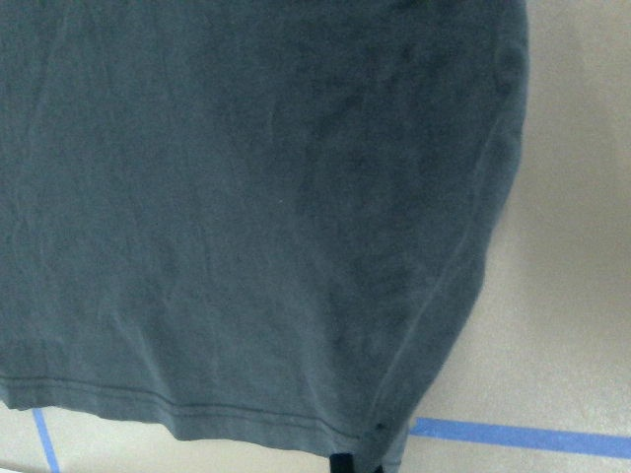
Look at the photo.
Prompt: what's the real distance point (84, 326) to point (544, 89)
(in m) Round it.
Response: 0.28 m

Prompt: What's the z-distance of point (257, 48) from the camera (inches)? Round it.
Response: 8 in

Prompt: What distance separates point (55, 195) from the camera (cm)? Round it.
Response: 26 cm

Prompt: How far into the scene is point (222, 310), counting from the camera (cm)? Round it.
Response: 24 cm

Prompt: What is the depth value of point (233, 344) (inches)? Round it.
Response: 10 in

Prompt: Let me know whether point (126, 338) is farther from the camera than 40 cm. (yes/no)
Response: No

